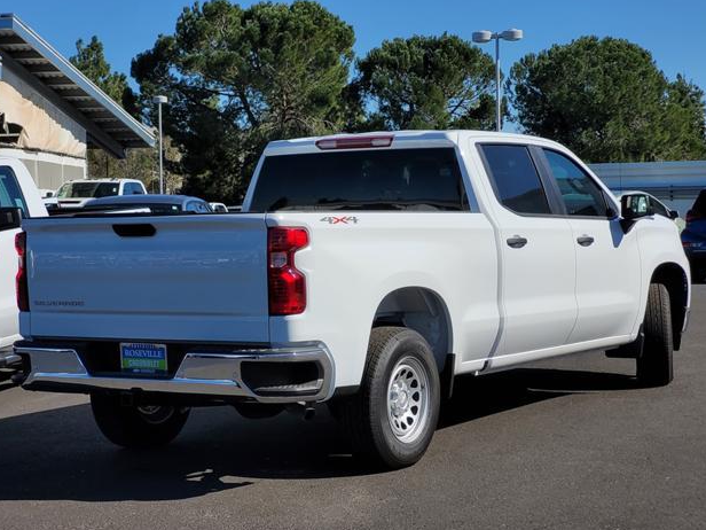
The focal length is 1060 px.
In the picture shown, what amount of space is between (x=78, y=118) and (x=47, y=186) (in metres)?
3.16

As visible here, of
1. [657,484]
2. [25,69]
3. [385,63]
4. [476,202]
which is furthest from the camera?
[385,63]

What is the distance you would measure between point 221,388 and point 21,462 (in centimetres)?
193

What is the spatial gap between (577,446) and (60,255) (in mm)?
3340

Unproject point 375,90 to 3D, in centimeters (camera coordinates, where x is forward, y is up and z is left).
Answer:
(5412, 894, -114)

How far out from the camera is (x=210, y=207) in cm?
2070

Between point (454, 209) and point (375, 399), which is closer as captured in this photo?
point (375, 399)

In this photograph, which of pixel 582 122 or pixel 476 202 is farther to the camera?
pixel 582 122

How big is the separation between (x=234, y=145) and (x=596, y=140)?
63.6 feet

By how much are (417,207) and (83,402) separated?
11.4 feet

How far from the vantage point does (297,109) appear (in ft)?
162

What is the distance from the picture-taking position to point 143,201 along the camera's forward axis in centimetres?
1648

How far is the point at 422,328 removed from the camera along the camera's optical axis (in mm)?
6734

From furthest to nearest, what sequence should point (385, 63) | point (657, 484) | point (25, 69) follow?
point (385, 63) > point (25, 69) > point (657, 484)

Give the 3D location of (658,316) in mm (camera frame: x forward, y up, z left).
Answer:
(8540, -412, -2465)

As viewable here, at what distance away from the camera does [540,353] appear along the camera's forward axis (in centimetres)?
739

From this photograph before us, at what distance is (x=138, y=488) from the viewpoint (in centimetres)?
588

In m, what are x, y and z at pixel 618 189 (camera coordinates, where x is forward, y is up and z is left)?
(37.58, 2.67, -9.42)

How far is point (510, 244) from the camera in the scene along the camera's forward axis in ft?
22.7

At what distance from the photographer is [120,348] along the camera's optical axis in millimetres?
5817

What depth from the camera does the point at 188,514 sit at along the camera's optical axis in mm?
5327

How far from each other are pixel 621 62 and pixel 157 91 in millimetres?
25360

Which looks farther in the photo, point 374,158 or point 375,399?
point 374,158
